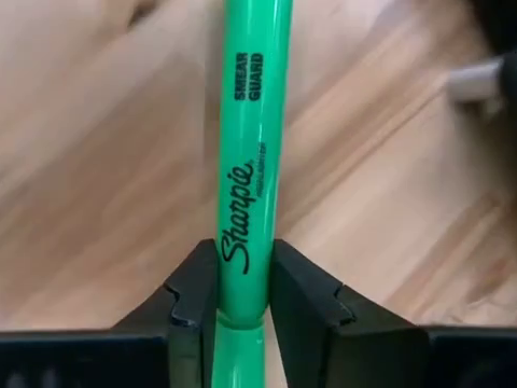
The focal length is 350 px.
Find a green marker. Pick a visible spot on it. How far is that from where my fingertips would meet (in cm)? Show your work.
Where the fingertips would meet: pixel (245, 253), depth ≈ 10.9 cm
Green marker: pixel (250, 162), depth ≈ 8.4 cm
Ahead = object depth - fingertip depth = 8.4 - 10.9 = -2.5 cm
Right of the fingertips ≈ -0.1 cm
Down from the fingertips ≈ -2.6 cm
Distance = √(ahead² + right² + down²) = √((-2.5)² + (-0.1)² + (-2.6)²) = 3.6 cm
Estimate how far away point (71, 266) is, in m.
0.101
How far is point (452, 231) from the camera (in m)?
0.128
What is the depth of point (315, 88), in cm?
10.5
